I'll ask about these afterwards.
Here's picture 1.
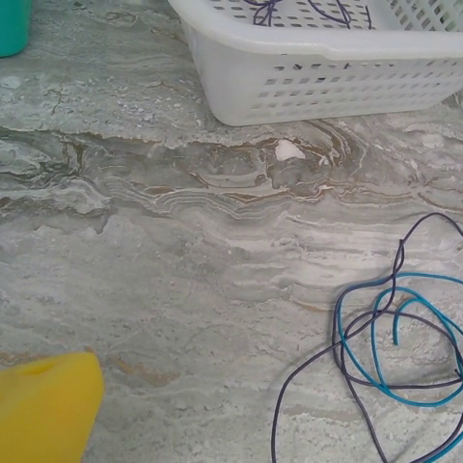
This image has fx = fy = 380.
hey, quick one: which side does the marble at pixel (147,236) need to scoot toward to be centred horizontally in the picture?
Right.
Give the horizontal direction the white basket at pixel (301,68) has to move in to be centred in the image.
Left.
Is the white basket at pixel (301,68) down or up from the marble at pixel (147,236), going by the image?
Up.
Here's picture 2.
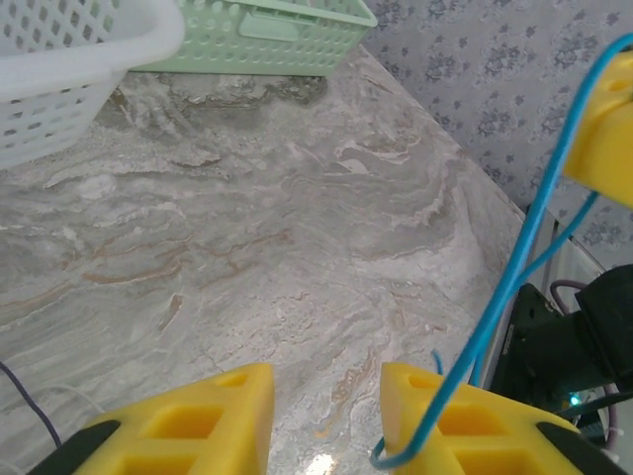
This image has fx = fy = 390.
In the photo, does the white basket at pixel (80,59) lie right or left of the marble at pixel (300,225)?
Left.
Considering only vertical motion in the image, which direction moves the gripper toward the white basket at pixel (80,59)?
Up.
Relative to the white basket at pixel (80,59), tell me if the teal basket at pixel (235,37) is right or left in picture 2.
Right.
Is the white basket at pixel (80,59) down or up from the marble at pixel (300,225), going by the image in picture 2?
Up.
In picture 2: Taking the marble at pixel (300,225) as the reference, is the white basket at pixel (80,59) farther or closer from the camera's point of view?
Closer.
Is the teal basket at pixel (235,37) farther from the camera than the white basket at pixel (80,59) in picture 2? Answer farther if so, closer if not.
Farther.
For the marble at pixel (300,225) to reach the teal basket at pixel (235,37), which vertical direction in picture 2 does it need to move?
Up.
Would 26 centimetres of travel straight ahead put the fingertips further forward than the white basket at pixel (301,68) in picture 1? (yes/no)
Yes.
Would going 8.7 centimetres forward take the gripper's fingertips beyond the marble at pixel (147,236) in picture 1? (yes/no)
No.
